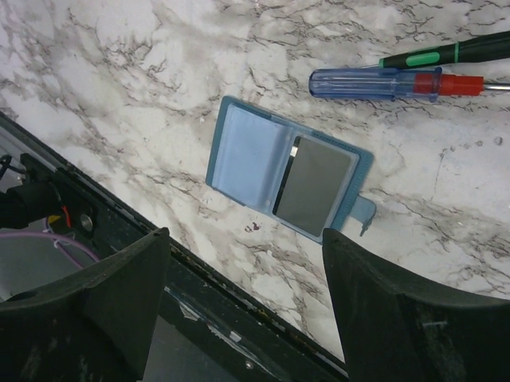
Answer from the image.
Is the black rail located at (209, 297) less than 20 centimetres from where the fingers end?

no

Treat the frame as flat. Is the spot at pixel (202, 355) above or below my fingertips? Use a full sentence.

In the frame, the spot at pixel (202, 355) is below the fingertips.

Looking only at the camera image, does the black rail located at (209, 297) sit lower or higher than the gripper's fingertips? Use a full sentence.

In the camera image, the black rail located at (209, 297) appears lower than the gripper's fingertips.

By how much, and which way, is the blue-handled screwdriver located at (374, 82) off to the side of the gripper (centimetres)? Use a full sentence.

The lateral shift required before the jaws line up with the blue-handled screwdriver located at (374, 82) is 9.4 centimetres right.

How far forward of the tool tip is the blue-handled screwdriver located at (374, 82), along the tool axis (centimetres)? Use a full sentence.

Projected onto the approach axis, the distance from the fingertips to the blue-handled screwdriver located at (374, 82) comes to 13.2 centimetres.

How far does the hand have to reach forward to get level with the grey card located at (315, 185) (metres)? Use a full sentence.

To be level with the grey card located at (315, 185), the gripper must still advance 0.110 metres.

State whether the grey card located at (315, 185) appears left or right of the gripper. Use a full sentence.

Relative to the gripper, the grey card located at (315, 185) is on the right.

